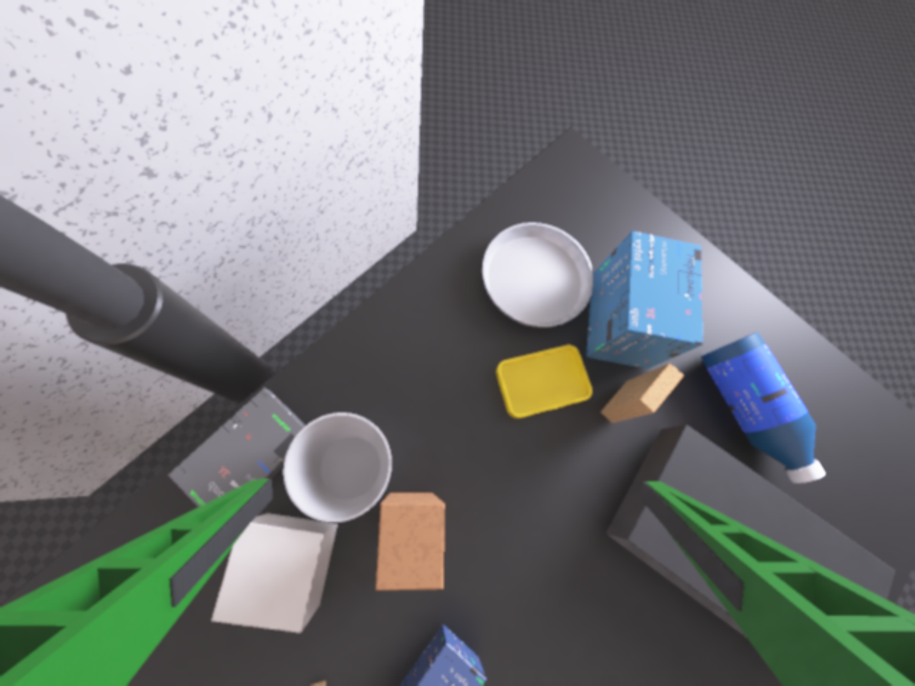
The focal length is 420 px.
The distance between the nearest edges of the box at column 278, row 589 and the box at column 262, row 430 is 2 cm.
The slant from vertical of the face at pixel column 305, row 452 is 9 degrees.
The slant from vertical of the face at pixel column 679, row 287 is 90 degrees.
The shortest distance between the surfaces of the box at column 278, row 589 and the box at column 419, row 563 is 5 cm.
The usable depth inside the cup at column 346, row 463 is 8 cm.
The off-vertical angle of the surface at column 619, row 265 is 0 degrees.
